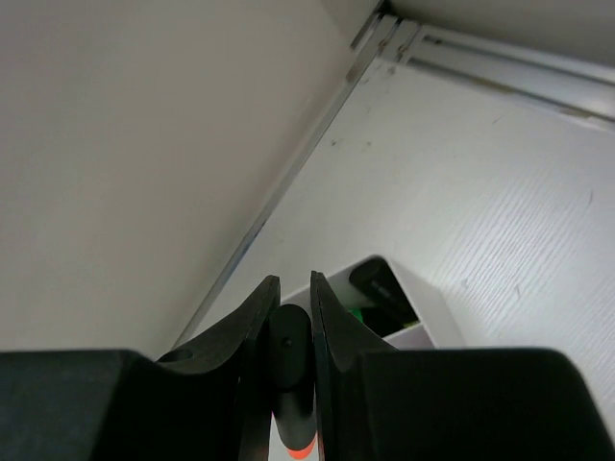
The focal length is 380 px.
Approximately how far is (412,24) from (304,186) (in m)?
0.234

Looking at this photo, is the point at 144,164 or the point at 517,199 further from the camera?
the point at 144,164

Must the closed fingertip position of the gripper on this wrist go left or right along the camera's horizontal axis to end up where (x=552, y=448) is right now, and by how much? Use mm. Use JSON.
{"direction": "right", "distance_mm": 23}

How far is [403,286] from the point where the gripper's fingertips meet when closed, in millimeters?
103

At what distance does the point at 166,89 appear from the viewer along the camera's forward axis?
1.117 ft

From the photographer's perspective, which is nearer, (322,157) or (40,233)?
(40,233)

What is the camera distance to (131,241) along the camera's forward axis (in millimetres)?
399

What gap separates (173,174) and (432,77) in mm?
291

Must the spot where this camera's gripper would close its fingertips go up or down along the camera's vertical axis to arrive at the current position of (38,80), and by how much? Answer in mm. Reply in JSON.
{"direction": "up", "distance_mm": 131}

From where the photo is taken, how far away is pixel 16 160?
29.1cm

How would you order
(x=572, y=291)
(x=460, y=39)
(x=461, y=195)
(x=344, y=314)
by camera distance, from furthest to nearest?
(x=460, y=39)
(x=461, y=195)
(x=572, y=291)
(x=344, y=314)

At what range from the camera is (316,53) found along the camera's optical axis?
42.9cm

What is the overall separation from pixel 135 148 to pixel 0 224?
4.89 inches

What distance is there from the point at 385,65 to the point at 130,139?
0.946 ft

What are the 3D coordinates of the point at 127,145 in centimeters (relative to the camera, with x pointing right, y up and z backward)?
(-16.5, 8.0, -34.3)

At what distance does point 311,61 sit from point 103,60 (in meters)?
0.222

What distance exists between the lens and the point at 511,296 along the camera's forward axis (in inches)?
12.20

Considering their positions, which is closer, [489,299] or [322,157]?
[489,299]

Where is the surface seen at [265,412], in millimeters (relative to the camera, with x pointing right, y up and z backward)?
(-11, -45, -95)

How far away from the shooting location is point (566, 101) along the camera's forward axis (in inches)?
13.24

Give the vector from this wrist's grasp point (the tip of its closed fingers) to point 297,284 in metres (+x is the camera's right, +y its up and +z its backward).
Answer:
(-0.008, -0.038, -0.274)

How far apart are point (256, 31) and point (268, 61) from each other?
0.111 feet

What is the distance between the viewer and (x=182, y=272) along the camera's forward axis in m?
0.470

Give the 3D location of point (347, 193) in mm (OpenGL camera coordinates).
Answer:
(42, 44, -418)

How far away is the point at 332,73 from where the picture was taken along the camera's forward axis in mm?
458

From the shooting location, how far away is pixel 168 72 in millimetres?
334

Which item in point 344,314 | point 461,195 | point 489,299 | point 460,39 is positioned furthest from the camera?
point 460,39
